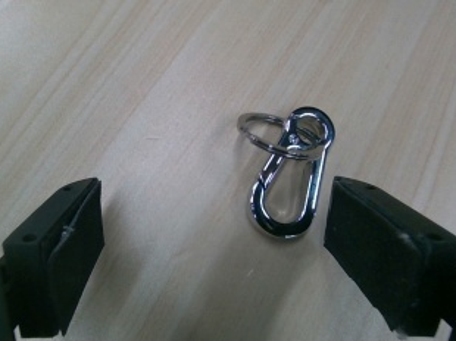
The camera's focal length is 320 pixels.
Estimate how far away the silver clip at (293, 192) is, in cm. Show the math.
Real size ~ 4.3 cm
Opposite edges: (285, 120), (298, 235)
Size in pixels = sqrt((298 - 285)**2 + (235 - 120)**2) = 116 px
Distance from the camera = focal length * real size / size in pixels = 320 * 4.3 / 116 = 11.9 cm
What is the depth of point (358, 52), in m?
0.133
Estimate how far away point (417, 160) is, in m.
0.120
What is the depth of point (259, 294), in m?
0.106
